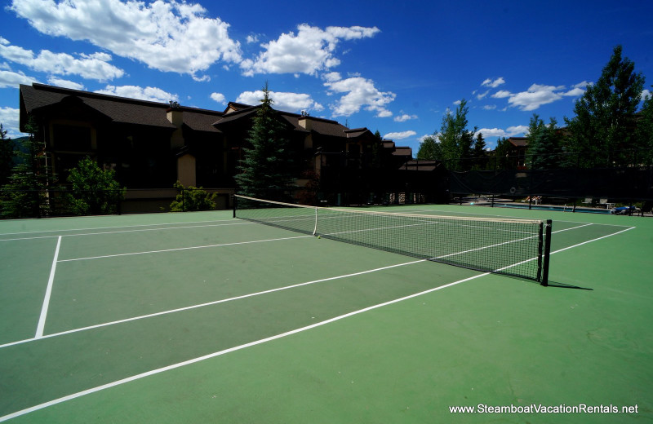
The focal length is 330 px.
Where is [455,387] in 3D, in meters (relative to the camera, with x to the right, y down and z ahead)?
(1.24, 1.70, 3.14)

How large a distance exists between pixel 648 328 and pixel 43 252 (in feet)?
42.7

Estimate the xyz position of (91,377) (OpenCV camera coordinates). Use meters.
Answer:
(-2.37, 1.67, 3.28)

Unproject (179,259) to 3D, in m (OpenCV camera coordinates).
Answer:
(-3.70, 1.20, 8.16)

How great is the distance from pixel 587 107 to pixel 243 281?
33.7 m

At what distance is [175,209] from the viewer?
21.4 m

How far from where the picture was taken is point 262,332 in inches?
169

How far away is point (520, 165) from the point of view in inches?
2124

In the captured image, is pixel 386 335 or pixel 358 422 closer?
pixel 358 422

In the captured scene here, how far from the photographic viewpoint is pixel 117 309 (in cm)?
504

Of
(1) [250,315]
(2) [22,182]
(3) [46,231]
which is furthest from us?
(2) [22,182]

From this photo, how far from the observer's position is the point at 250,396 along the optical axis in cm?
299

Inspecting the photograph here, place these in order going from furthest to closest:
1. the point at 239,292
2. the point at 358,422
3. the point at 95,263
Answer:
1. the point at 95,263
2. the point at 239,292
3. the point at 358,422

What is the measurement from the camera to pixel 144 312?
491 cm

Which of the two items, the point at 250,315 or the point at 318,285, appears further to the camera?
the point at 318,285

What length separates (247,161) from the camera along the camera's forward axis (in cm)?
2372

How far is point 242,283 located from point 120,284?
229 centimetres

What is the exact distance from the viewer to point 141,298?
551cm

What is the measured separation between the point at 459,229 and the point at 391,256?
643 cm

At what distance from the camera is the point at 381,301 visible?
17.9ft

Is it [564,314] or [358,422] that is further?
[564,314]

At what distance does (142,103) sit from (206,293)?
2660cm

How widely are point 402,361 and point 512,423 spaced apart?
3.74 ft
